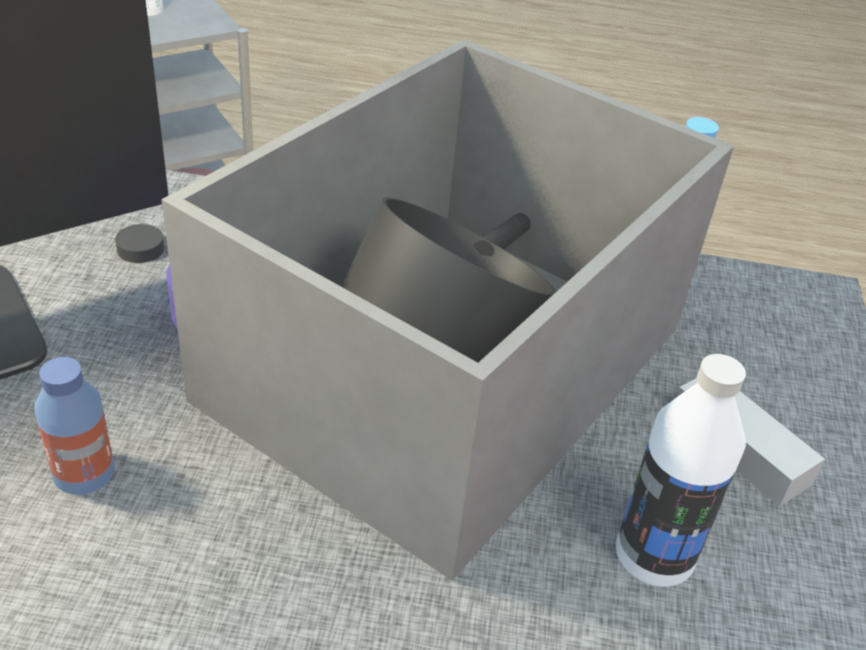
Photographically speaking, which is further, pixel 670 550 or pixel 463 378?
pixel 670 550

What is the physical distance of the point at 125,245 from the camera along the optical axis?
1043 millimetres

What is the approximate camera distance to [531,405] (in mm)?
743

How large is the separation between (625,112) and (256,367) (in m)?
0.418

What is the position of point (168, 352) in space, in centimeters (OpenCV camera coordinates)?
(-25.3, 2.6, 94.8)

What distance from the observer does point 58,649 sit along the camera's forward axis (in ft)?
2.327

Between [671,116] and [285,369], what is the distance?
2.705 metres

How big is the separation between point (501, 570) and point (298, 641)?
169 millimetres

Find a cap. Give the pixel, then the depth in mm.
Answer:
[139,243], 1047 mm

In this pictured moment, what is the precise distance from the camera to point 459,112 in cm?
104.8

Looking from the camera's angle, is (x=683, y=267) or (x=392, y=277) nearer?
(x=392, y=277)

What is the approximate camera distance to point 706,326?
1041 millimetres

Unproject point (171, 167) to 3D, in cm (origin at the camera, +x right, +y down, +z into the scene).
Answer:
(-54.1, -32.6, 204.6)

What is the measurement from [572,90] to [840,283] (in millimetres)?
406

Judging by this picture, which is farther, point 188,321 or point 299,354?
point 188,321

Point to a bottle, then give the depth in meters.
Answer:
[73,428], 0.765 meters

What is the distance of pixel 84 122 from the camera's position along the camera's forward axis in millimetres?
887

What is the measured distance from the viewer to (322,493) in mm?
834

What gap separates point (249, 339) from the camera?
2.568 ft
